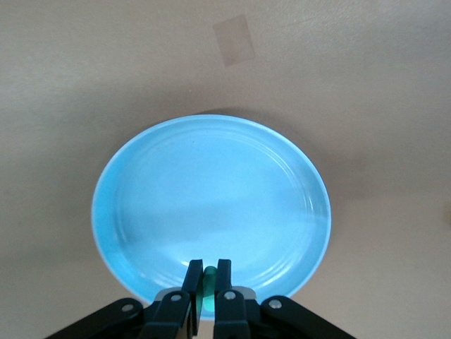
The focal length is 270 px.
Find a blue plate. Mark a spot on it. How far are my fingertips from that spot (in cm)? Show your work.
Where the fingertips would meet: at (210, 276), depth ≈ 16.4 cm
Blue plate: at (210, 188), depth ≈ 23.5 cm
Forward = object depth - fingertip depth = 23.5 - 16.4 = 7.1 cm
Right of the fingertips ≈ -0.5 cm
Down from the fingertips ≈ -4.8 cm
Straight-line distance = √(forward² + right² + down²) = √(7.1² + (-0.5)² + (-4.8)²) = 8.6 cm
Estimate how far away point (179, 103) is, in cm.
21.3
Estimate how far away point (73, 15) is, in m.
0.19
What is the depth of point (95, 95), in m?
0.21
